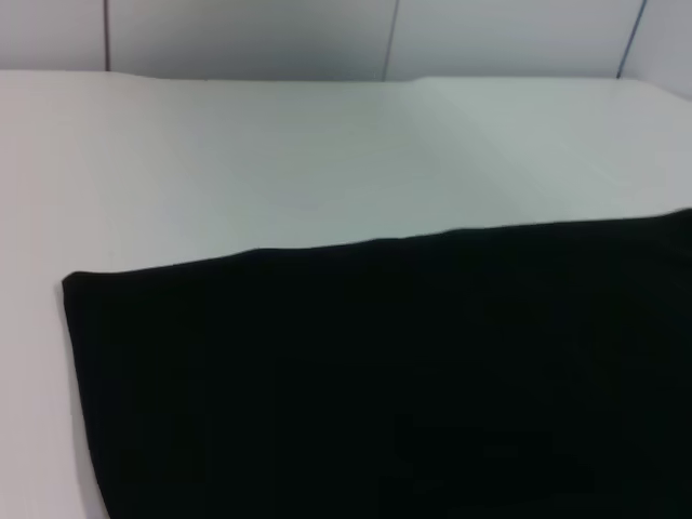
**Compare the point at (x=265, y=94) with the point at (x=602, y=248): which one is closer to the camera? Reply in plain English.**
The point at (x=602, y=248) sits closer.

**How far away from the viewer does the point at (x=412, y=411) sit? (Unit: cm) Reply in plain English.**
The depth is 33.1 cm.

**need distance the point at (x=336, y=461) to the point at (x=543, y=291)
(Unit: cm) Reply in plain English.**
Close to 21.1 cm.

**Could you work out the distance between the point at (x=250, y=107) and the point at (x=412, y=411)? (Unit: cm) Reply in plain English.**
It's about 43.1 cm.

**Tell me which of the point at (x=336, y=461) and the point at (x=250, y=107) is more distant from the lens. Reply in plain English.**
The point at (x=250, y=107) is the more distant one.

